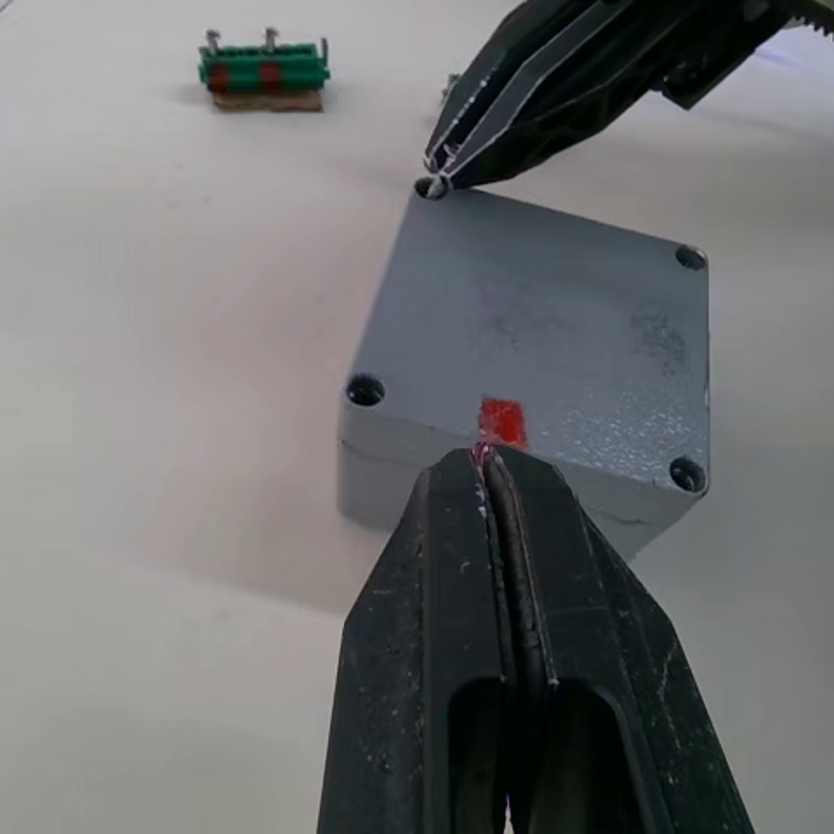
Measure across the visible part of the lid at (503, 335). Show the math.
True size ~ 7.6 cm
Edge pixels: (371, 318), (707, 362)
Size in the image = sqrt((707 - 371)**2 + (362 - 318)**2) = 339 px
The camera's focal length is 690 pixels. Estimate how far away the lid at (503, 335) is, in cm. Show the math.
Distance from the camera = focal length * true size / size in the image = 690 * 7.6 / 339 = 15.5 cm
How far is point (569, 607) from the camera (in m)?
0.061
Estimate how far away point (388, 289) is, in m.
0.149
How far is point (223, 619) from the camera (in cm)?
16.5
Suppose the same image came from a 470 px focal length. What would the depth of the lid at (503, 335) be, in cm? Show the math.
Distance from the camera = focal length * true size / size in the image = 470 * 7.6 / 339 = 10.5 cm
